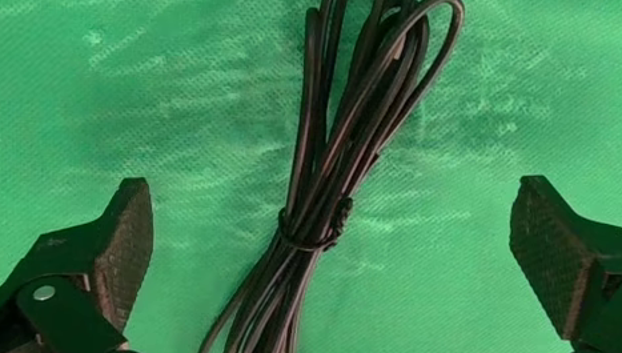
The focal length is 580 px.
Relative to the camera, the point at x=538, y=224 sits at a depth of 14 cm.
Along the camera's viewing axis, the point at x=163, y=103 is 16 cm out.
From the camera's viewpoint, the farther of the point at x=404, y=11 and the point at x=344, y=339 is the point at x=344, y=339.
